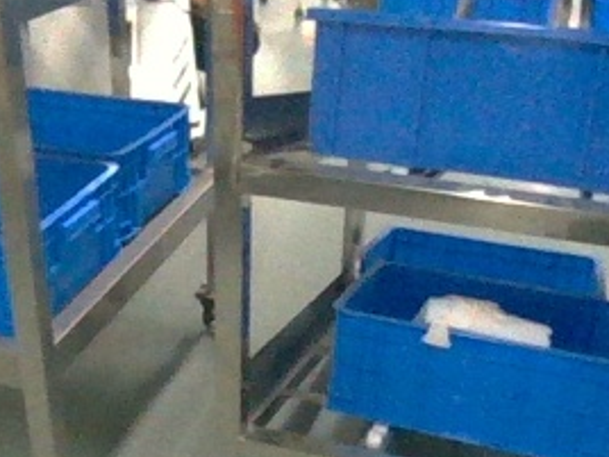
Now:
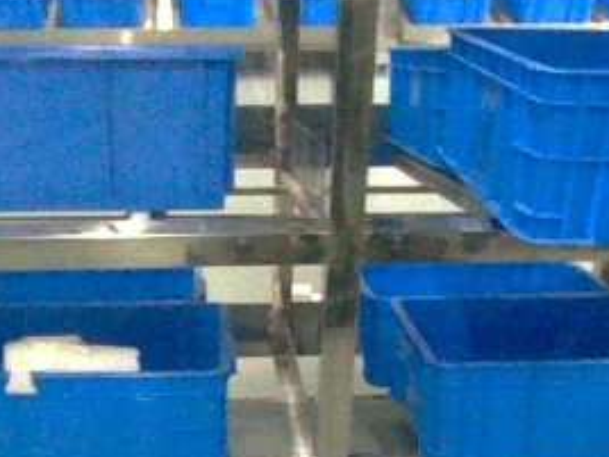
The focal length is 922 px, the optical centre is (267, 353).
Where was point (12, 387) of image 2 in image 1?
[429, 338]
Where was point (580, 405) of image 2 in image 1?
out of view
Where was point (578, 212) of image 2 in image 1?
out of view
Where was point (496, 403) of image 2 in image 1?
out of view
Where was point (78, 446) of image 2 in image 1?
[475, 406]
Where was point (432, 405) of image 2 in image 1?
out of view
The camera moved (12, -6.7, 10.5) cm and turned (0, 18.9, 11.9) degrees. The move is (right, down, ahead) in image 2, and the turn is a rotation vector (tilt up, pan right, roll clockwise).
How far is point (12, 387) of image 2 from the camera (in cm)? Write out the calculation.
In image 1: (429, 338)
Lens distortion: small
Without the rotation = (429, 338) rotated by (0, -18.9, -11.9) degrees = (118, 337)
Disparity in x = 118 - 12 = 106 px
Pixels from centre = 118 - 267 = -149 px
Depth = (focal length · move right - pixels from centre · move ahead) / disparity = (922 · 12 - (-149) · 10.5) / 106 = (11064 - (-1564.5)) / 106 = 12628.5 / 106 = 119.1 cm
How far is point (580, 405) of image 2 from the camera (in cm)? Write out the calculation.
In image 1: out of view, so can't triangulate
Depth ≈ 125.7 cm
